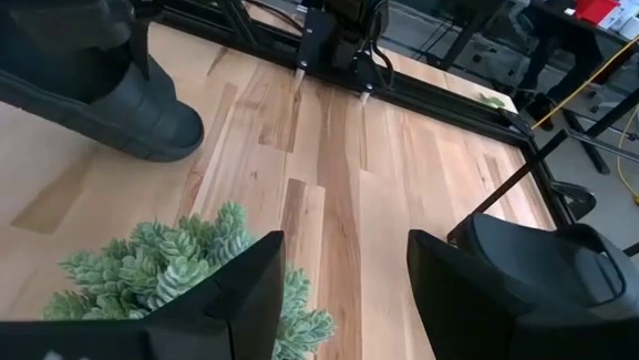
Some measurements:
Looking at the spot at pixel x=199, y=309 and the spot at pixel x=47, y=273, what sits nearer the lens is the spot at pixel x=199, y=309.
From the viewpoint, the spot at pixel x=311, y=100 is farther than the spot at pixel x=632, y=275 by approximately 17.1 centimetres.
From the look of it, the spot at pixel x=610, y=17 is 203.0 centimetres from the camera.
The camera is separated from the spot at pixel x=253, y=125 by 44.5 centimetres.
The spot at pixel x=217, y=202 is at a depth of 35.5 centimetres.
